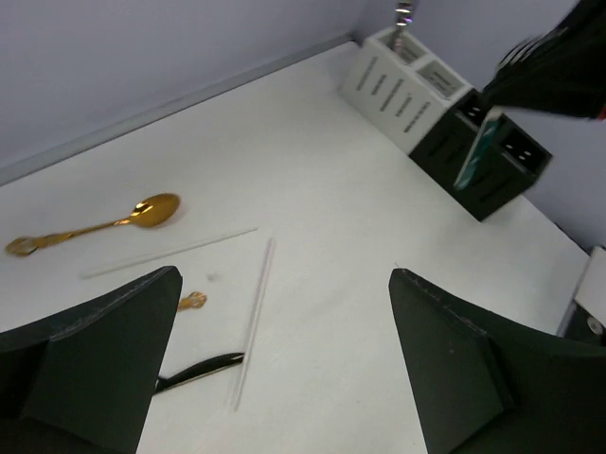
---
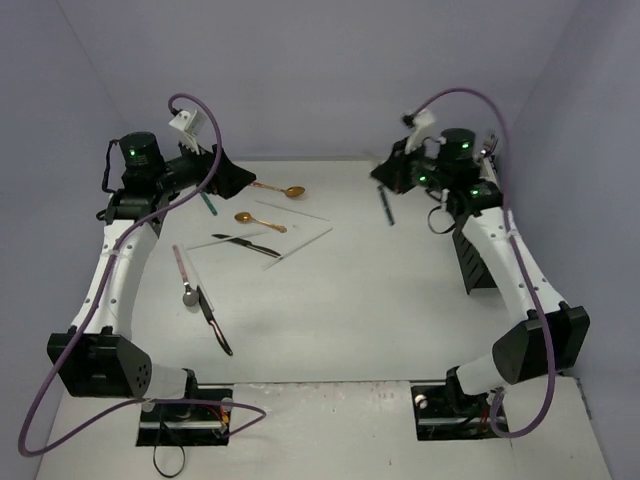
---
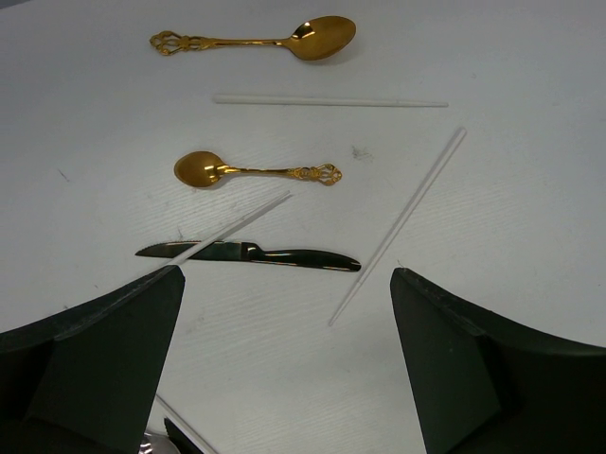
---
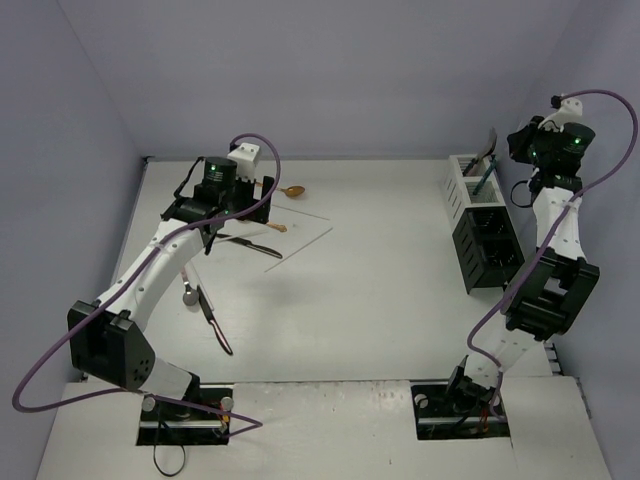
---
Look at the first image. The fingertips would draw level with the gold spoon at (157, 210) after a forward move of 24.9 centimeters.
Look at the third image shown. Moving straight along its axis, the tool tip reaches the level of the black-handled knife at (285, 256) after 12.7 centimeters.
